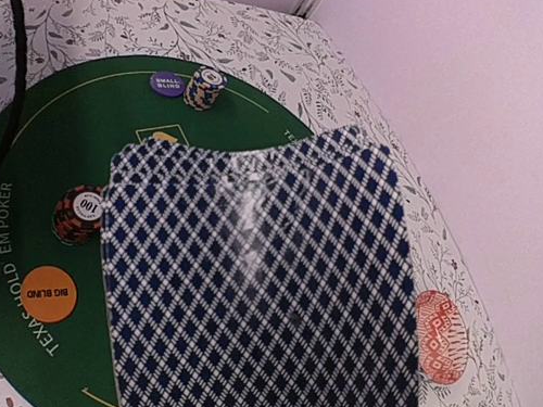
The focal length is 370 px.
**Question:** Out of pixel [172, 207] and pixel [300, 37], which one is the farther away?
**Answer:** Pixel [300, 37].

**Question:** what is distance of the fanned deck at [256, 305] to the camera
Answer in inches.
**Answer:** 2.7 in.

